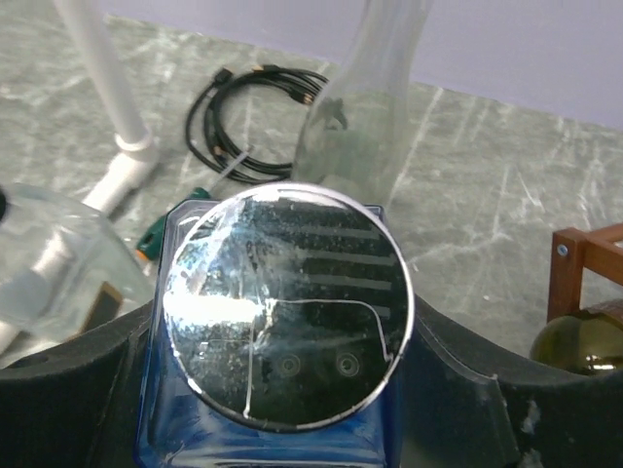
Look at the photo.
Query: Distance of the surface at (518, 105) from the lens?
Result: Close to 545 millimeters.
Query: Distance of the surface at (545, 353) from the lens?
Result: Close to 252 millimeters.
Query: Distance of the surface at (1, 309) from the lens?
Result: Close to 194 millimeters.
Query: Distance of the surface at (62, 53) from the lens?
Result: Close to 495 millimeters.
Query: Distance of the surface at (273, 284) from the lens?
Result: Close to 93 millimeters.
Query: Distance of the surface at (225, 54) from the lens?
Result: Close to 524 millimeters.
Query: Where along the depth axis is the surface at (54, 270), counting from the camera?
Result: Looks like 195 millimeters.
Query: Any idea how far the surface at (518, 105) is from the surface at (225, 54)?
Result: Just about 381 millimeters.
